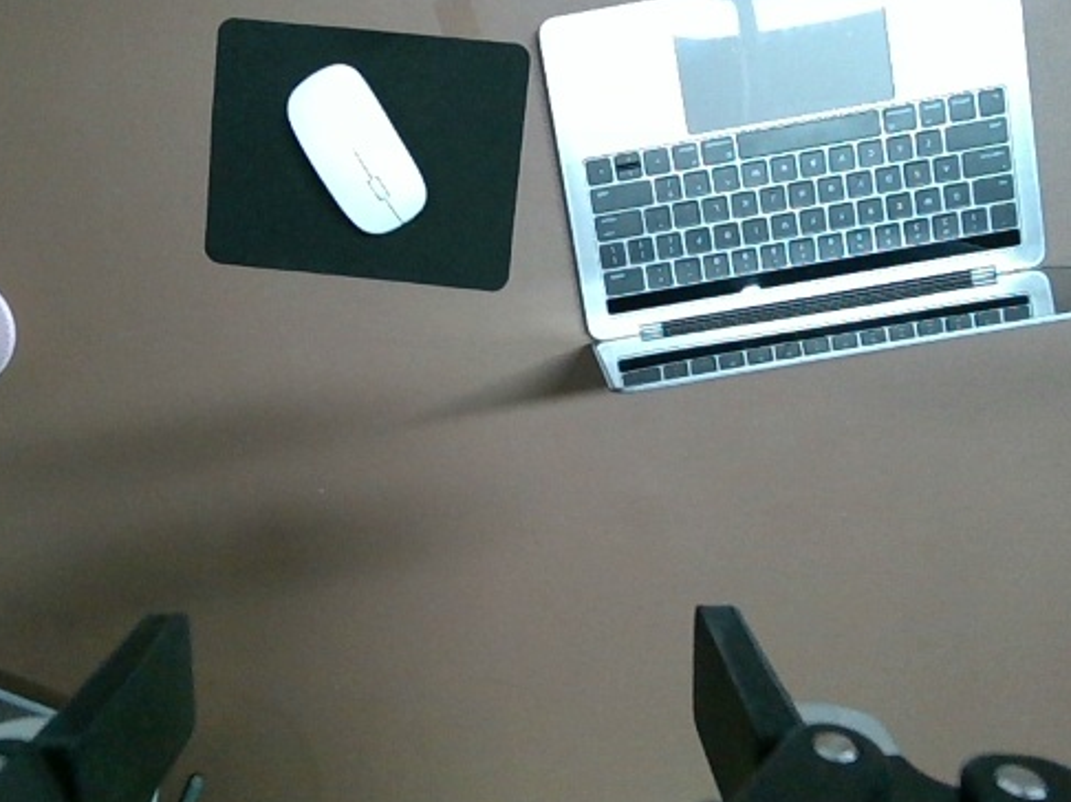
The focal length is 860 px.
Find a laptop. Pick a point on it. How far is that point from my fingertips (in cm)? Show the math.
Where the fingertips would meet: pixel (447, 629), depth: about 16.4 cm
Laptop: pixel (798, 155), depth: about 55.2 cm
Ahead = object depth - fingertip depth = 55.2 - 16.4 = 38.8 cm
Right of the fingertips: about 20.4 cm
Down from the fingertips: about -16.1 cm
Straight-line distance = sqrt(ahead^2 + right^2 + down^2) = sqrt(38.8^2 + 20.4^2 + (-16.1)^2) = 46.7 cm
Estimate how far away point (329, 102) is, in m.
0.546
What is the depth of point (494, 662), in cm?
61.0
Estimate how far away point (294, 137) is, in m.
0.567
